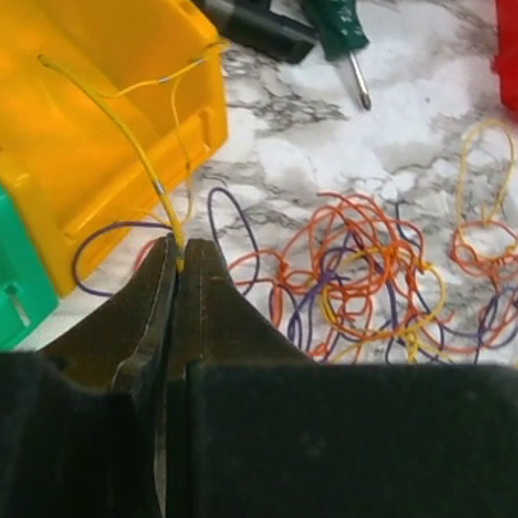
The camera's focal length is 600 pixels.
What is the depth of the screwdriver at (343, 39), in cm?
40.0
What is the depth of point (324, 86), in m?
0.395
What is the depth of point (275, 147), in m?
0.360
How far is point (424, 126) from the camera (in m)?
0.422
